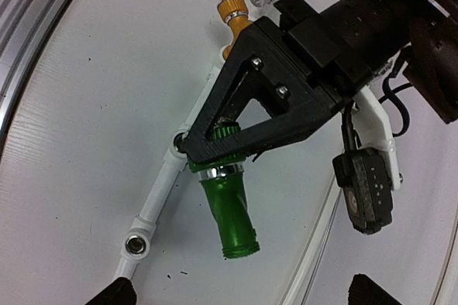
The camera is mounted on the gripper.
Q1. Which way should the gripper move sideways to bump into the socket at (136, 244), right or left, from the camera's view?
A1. Left

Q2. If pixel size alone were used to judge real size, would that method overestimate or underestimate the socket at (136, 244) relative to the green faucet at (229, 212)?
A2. Underestimate

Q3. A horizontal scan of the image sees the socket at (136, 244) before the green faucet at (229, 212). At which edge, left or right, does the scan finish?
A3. Right

